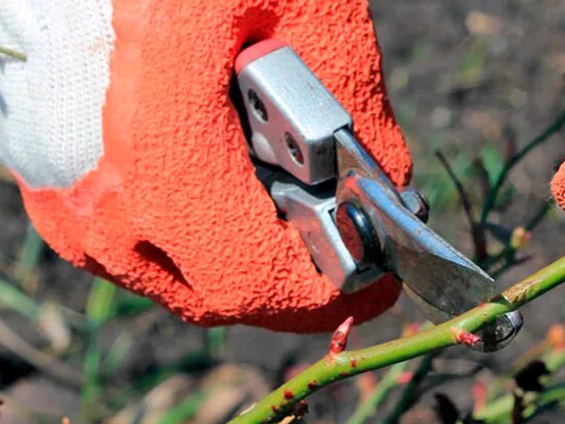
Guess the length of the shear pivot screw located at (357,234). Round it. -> 2 cm.
